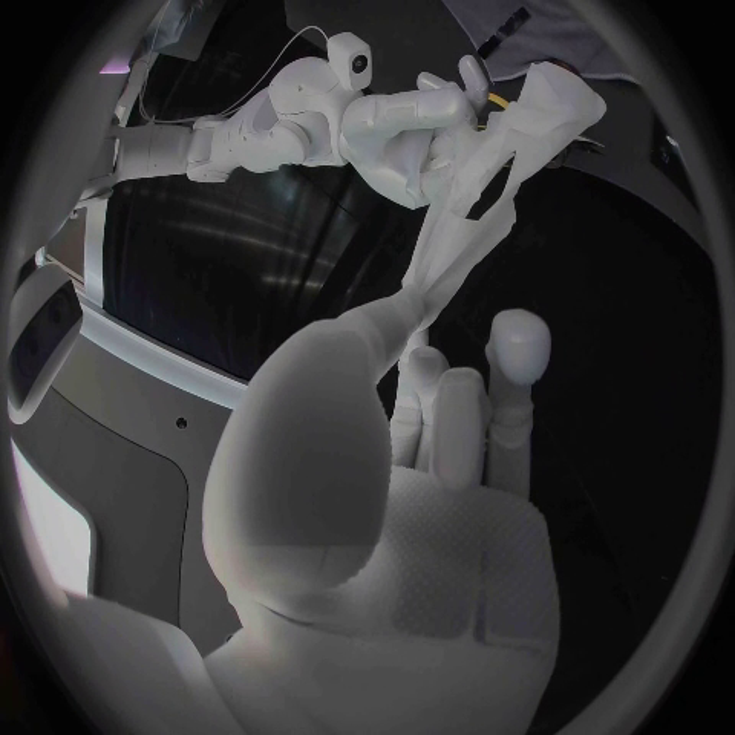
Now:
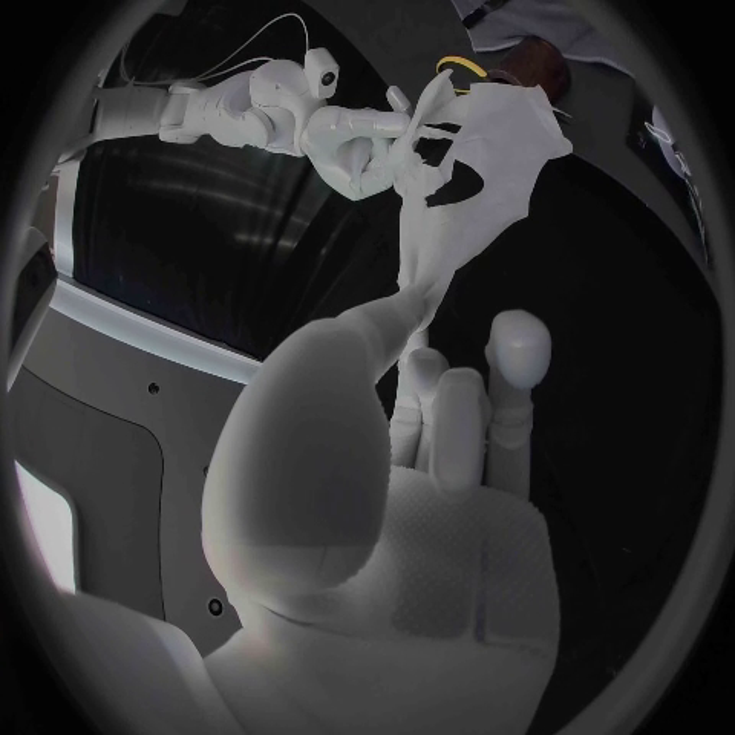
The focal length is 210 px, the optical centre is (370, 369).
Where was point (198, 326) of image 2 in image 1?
[227, 365]
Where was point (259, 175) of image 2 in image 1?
[285, 219]
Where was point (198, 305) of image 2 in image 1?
[227, 344]
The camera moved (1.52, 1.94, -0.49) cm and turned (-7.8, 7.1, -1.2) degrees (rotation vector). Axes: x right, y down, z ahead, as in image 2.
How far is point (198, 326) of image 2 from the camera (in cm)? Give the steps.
Match in image 1: (227, 365)
Lens distortion: too large to triangulate
Depth by eye ≈ 107.4 cm
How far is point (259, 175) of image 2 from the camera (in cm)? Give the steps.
Match in image 1: (285, 219)
Lens distortion: too large to triangulate
Depth by eye ≈ 77.9 cm
